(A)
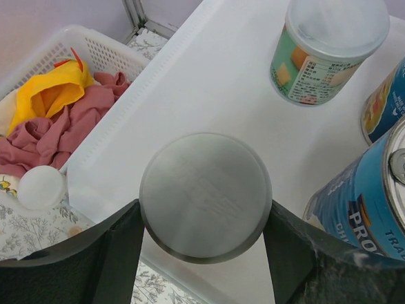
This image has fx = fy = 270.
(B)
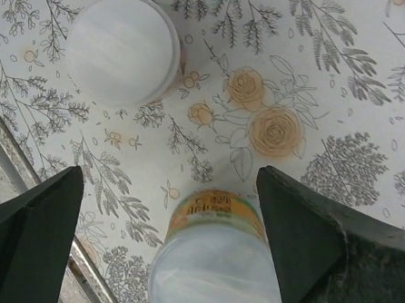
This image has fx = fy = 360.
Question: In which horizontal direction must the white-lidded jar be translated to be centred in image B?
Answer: right

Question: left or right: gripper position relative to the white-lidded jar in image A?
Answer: left

